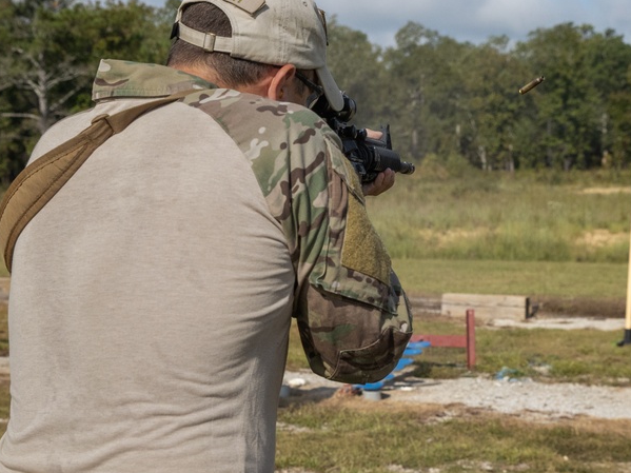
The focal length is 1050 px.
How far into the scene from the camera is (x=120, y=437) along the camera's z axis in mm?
1723

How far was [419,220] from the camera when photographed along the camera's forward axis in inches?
1096

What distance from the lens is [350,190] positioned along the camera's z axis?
180 cm

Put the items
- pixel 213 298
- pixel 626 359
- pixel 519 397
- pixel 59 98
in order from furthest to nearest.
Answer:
1. pixel 59 98
2. pixel 626 359
3. pixel 519 397
4. pixel 213 298

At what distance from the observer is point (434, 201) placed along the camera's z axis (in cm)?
2888

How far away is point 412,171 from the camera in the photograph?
254 centimetres

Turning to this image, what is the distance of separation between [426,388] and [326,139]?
8.04 m

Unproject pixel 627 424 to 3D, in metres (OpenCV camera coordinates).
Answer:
(2.49, 1.50, 8.21)

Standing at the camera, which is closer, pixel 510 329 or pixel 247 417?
pixel 247 417

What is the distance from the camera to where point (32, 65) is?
4088cm

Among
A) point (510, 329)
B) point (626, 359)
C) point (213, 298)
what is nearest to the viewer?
point (213, 298)

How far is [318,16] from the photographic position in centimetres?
201

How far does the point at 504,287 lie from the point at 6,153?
30.7 metres

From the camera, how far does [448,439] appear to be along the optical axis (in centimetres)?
761

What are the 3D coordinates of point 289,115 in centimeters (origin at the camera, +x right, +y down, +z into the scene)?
(-4, -20, 178)

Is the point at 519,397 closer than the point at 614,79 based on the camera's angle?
Yes

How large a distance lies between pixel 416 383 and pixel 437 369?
773 millimetres

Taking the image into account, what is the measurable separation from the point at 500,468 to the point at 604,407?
2.37m

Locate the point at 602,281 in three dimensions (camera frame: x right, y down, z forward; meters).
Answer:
(5.33, 0.84, 19.25)

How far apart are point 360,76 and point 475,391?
32.2 meters

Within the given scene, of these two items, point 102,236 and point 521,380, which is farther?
point 521,380

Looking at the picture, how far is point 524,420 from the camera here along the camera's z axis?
829cm

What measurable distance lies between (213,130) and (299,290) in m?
0.31
